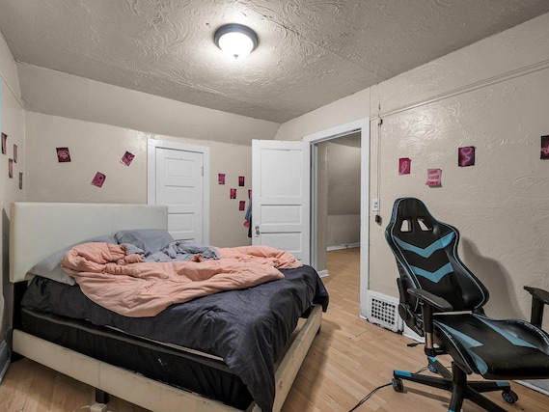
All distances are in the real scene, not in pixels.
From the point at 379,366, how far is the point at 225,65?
2770mm

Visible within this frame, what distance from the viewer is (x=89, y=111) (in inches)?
107

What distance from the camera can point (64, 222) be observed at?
225 cm

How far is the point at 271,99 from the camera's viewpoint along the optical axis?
310 centimetres

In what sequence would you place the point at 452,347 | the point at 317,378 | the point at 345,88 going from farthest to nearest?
the point at 345,88 → the point at 317,378 → the point at 452,347

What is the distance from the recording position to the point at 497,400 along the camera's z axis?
1666 mm

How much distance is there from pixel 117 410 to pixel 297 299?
1245mm

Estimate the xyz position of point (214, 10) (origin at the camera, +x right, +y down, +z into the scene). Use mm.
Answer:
(-386, -1250, 1623)

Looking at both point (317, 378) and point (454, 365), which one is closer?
point (454, 365)

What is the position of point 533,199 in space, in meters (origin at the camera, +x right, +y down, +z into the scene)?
(1.74, -0.05, 1.84)

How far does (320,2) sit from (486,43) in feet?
4.52

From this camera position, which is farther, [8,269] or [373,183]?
[373,183]

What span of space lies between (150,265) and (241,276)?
74 cm

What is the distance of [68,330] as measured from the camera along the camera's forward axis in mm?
1616

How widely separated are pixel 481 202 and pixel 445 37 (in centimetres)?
127

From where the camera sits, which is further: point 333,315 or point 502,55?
point 333,315

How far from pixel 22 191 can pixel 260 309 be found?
268 centimetres

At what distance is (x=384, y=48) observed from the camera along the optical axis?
2102 mm

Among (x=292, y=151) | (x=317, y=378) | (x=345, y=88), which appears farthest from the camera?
(x=292, y=151)

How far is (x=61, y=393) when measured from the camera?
61.6 inches

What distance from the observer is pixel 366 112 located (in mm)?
2810

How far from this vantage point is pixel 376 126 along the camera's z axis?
2.71 m

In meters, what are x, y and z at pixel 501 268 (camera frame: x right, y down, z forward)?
(1.65, 0.46, 1.97)
